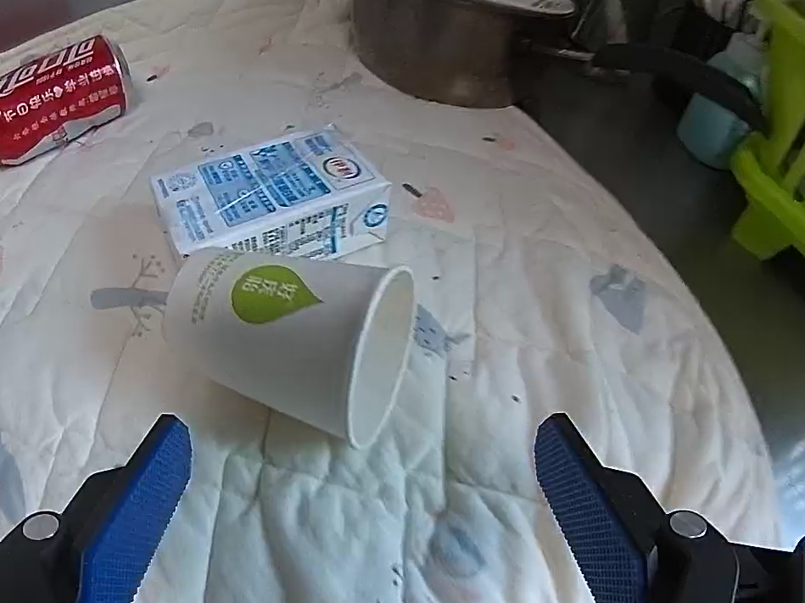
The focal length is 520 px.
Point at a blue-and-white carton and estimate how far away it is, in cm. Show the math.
Position in the image: (271, 198)
Opposite edges: (170, 240), (382, 175)
Size in pixels = √((382 - 170)² + (240 - 175)²) = 222 px
Actual size ≈ 10.6 cm
Depth = focal length × actual size / size in pixels = 520 × 10.6 / 222 = 24.8 cm
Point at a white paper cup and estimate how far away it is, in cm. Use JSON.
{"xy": [300, 343], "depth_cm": 16.7}
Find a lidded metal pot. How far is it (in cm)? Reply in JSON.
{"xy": [445, 19], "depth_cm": 32.6}
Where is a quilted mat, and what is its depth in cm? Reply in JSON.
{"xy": [326, 555], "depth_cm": 17.7}
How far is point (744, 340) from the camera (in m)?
0.27
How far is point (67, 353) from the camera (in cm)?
22.7
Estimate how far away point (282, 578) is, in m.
0.17
